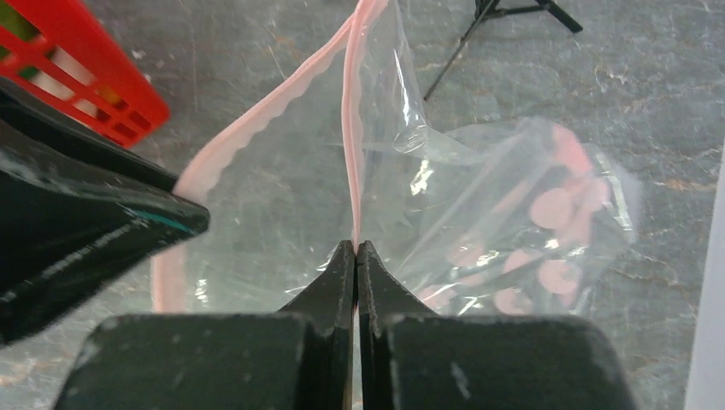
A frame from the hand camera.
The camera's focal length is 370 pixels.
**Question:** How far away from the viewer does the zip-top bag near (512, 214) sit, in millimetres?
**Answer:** Roughly 358 millimetres.

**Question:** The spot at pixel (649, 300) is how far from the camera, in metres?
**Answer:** I'd estimate 0.368 metres.

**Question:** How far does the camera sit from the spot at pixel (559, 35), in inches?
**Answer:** The spot at pixel (559, 35) sits about 15.2 inches away.

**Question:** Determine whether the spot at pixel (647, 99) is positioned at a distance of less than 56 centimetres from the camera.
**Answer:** yes

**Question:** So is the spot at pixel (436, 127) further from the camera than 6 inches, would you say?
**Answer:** yes

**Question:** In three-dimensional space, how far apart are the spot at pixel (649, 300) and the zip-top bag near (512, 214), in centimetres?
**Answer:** ~16.7 centimetres

